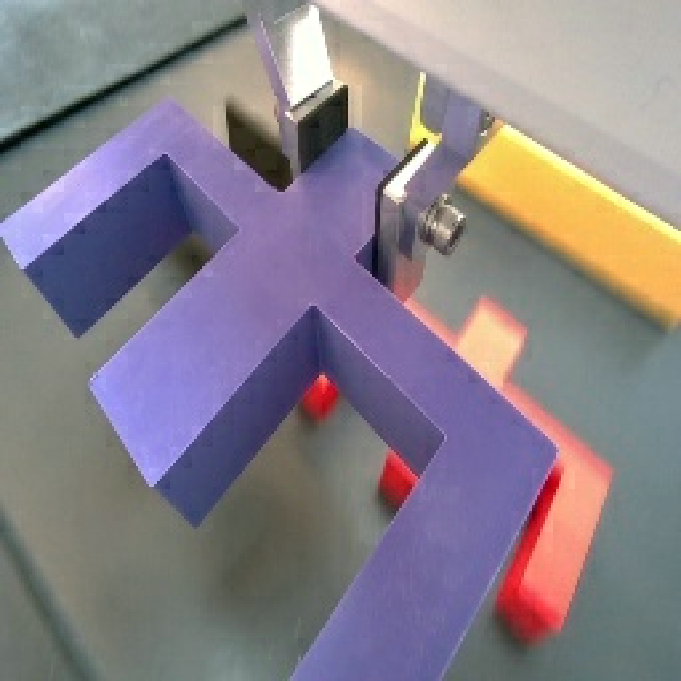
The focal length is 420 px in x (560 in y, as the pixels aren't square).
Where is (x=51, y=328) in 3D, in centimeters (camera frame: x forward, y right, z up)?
(26.5, -18.1, 0.6)

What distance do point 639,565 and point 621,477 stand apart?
0.124 ft

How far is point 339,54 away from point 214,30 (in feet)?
0.45

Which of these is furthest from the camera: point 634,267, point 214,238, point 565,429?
point 634,267

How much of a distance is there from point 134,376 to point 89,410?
0.15 metres

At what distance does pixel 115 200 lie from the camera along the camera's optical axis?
0.15 meters

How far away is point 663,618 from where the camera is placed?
20.9 centimetres

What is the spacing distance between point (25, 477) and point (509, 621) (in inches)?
10.14

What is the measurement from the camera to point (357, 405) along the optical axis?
13.4 cm

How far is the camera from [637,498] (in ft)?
0.78

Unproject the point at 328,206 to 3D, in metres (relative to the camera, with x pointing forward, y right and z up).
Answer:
(0.140, -0.002, 0.034)

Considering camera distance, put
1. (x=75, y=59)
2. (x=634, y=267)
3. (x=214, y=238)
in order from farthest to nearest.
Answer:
(x=75, y=59), (x=634, y=267), (x=214, y=238)

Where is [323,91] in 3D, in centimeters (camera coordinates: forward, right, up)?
(14.1, -0.3, 6.4)

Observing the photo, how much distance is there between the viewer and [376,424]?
130 mm

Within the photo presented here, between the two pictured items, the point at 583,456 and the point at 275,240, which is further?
the point at 583,456

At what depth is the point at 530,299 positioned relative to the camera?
30.3cm

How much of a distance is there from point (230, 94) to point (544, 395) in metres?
0.34

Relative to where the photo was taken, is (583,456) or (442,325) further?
(442,325)

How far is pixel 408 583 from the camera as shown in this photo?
91 millimetres

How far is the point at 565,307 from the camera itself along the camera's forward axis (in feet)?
0.99

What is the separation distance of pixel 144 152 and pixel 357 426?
0.509 ft

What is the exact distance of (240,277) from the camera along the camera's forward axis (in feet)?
0.42

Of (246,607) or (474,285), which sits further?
(474,285)
